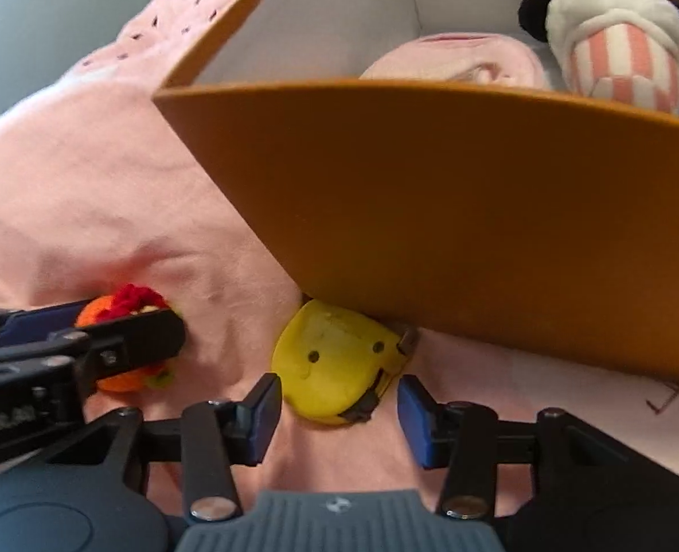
Between the surface at (291, 51) and the surface at (357, 467), which is at greater depth? -> Farther: the surface at (357, 467)
Does the surface at (116, 103) appear closer to the camera than the surface at (433, 478) in this picture? Answer yes or no. -> No
how far the surface at (357, 467) from the surface at (116, 103)
Answer in centimetres. A rough figure will do. -> Approximately 22 centimeters.
I need to know: is the surface at (248, 334) over 10 centimeters from the camera? Answer yes or no. -> Yes
